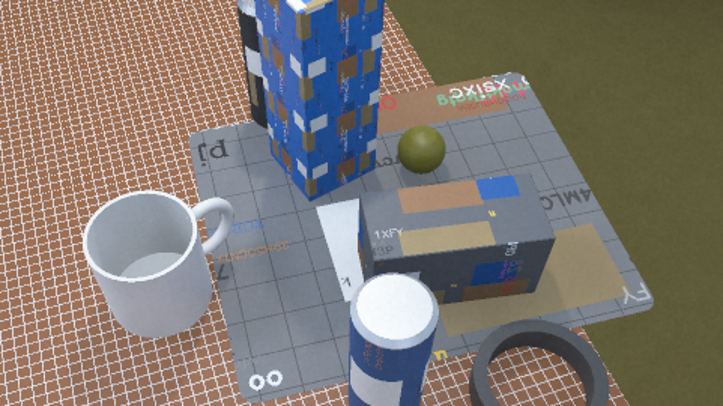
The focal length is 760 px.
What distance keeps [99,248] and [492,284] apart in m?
0.30

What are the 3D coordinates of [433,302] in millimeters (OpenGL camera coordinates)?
(43, -60, -451)

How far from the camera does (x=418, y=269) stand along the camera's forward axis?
56.0 cm

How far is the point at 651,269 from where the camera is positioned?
163.1 centimetres

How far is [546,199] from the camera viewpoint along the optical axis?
2.223 feet

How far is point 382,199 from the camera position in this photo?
0.58 meters

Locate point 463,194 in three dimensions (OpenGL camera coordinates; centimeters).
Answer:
(7.7, 0.6, -58.1)

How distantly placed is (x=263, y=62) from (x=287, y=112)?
0.04m

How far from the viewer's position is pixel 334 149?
63.8cm

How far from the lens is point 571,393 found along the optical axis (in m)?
0.56

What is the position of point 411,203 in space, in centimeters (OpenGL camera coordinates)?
(3.7, -0.1, -57.4)

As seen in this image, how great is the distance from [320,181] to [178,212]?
0.14m

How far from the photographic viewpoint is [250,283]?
0.61 metres

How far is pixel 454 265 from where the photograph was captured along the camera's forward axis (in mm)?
563

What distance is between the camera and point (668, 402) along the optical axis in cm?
143.8
